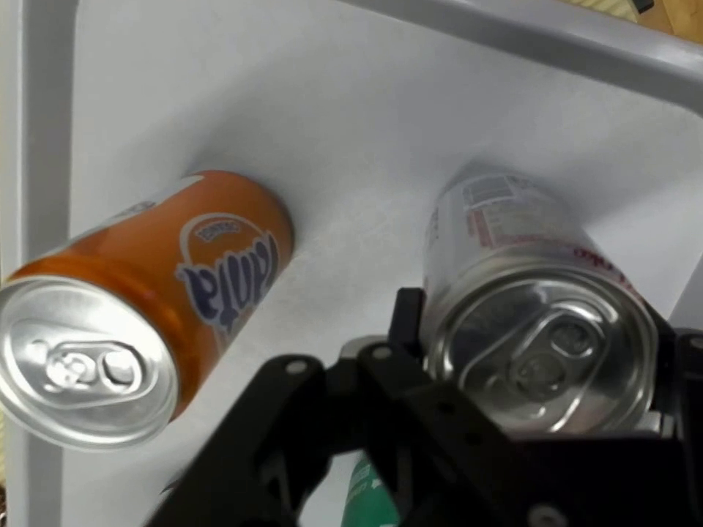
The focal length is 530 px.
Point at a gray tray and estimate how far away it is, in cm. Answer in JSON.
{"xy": [320, 96], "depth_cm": 21.0}
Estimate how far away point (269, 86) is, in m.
0.210
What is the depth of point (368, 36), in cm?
20.1
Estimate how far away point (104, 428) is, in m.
0.146
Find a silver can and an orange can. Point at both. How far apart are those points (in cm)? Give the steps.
Silver can: at (538, 331), depth ≈ 13.4 cm
Orange can: at (108, 324), depth ≈ 13.4 cm
Difference in the image plane ≈ 10.8 cm
Depth difference = 13.4 - 13.4 = 0.0 cm
Straight-line distance = sqrt(difference in the image plane^2 + depth difference^2) = sqrt(10.8^2 + 0.0^2) = 10.8 cm
